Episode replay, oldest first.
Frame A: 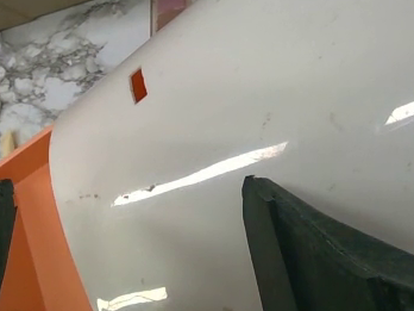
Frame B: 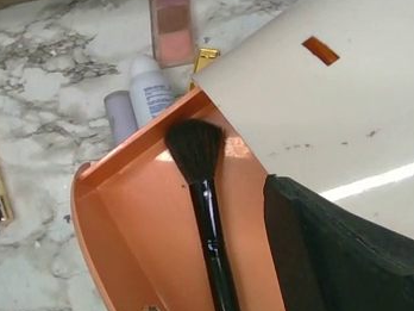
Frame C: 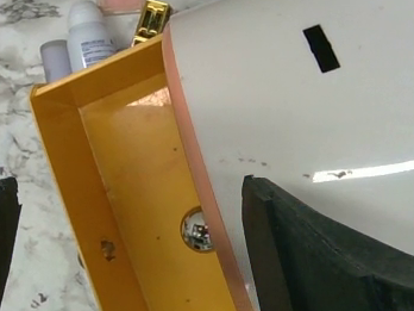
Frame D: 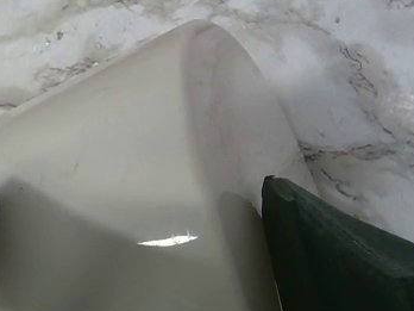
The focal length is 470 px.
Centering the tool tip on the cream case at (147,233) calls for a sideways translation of 0.5 cm right.
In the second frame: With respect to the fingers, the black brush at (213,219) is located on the right.
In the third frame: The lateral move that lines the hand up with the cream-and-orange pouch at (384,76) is 9.1 cm right.
